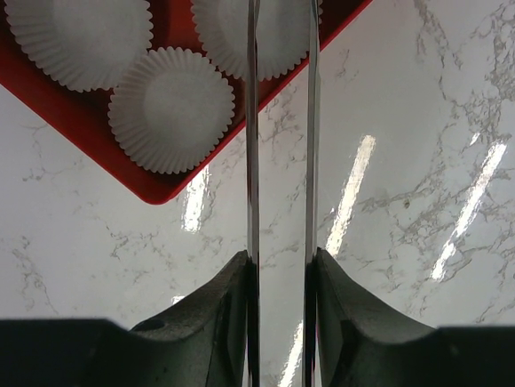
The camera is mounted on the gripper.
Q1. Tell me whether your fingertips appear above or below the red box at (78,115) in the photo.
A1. Below

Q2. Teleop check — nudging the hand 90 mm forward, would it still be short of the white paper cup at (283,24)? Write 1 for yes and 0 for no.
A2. 1

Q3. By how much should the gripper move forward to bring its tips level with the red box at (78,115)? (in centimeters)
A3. 9.9 cm

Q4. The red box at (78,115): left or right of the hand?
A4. Left

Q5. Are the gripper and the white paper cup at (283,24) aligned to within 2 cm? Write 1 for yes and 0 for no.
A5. 0

